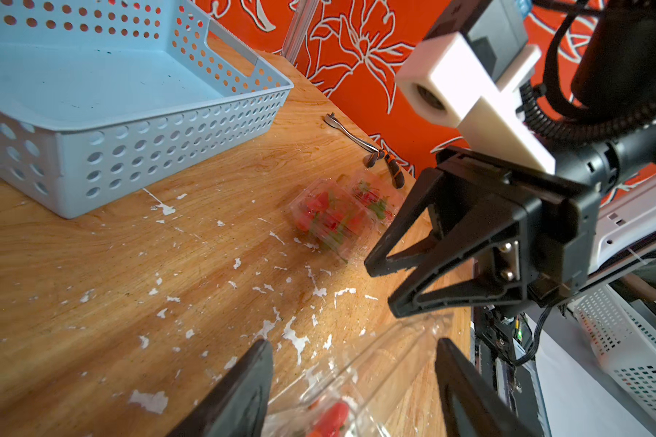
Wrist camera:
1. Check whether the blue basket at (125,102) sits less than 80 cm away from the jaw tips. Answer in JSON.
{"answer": true}
